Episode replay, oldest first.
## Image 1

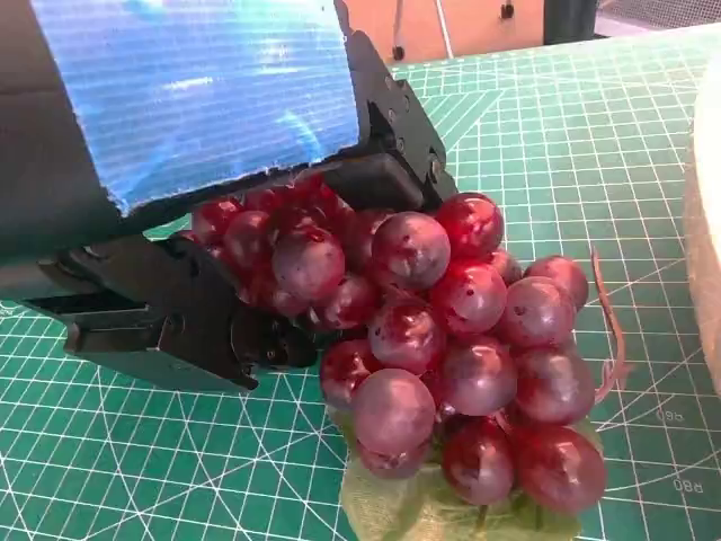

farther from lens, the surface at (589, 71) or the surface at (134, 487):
The surface at (589, 71)
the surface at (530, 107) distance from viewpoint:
225 mm
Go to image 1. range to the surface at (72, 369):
192 mm
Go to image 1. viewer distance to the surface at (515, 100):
231 mm
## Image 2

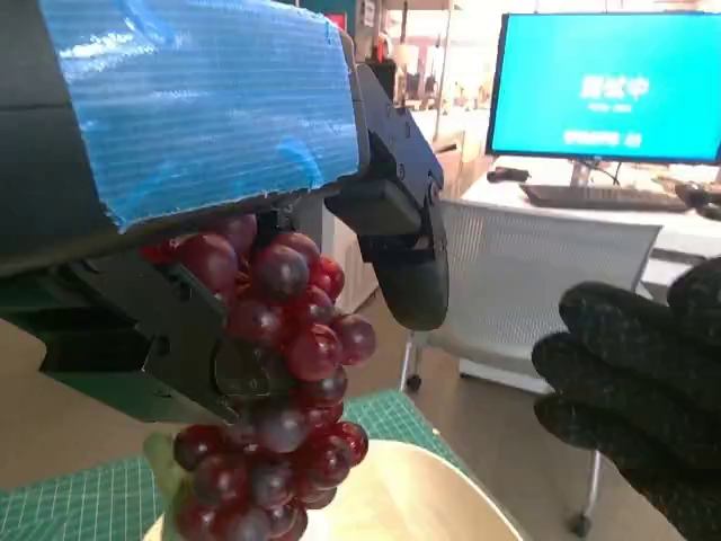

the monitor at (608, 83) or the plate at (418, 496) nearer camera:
The plate
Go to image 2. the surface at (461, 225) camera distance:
1031 mm
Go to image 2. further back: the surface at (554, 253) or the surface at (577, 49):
The surface at (577, 49)
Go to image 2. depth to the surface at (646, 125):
1234 mm
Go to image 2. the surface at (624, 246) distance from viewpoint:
954 mm
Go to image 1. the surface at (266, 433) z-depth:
157 mm
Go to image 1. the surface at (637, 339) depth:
142 mm
